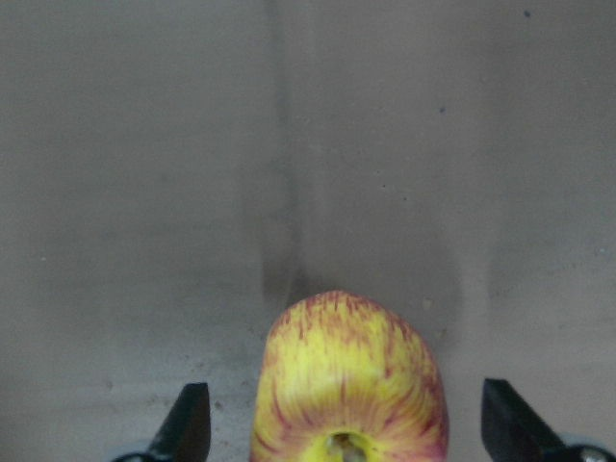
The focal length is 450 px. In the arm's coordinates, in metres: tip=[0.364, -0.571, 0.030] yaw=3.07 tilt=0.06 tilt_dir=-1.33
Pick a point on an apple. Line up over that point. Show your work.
Apple: pixel (349, 392)
Where the gripper would land: (343, 393)
Error right in the picture ≈ 0.000 m
Error up in the picture ≈ 0.017 m
Picture right, in the arm's axes = (cos(yaw), sin(yaw)) = (cos(3.07), sin(3.07)) = (-0.997, 0.072)
Picture up, in the arm's axes = (-sin(yaw), cos(yaw)) = (-0.072, -0.997)
Move = error right * picture right + error up * picture up = 0.000 * (-0.997, 0.072) + 0.017 * (-0.072, -0.997) = (-0.001, -0.017) m
New position = tip + move = (0.364, -0.571) + (-0.001, -0.017) = (0.363, -0.588) m
Distance to move = sqrt((-0.001)^2 + (-0.017)^2) = 0.017 m
Lined up already (within 0.02 m)? 0.017 < 0.02, so yes
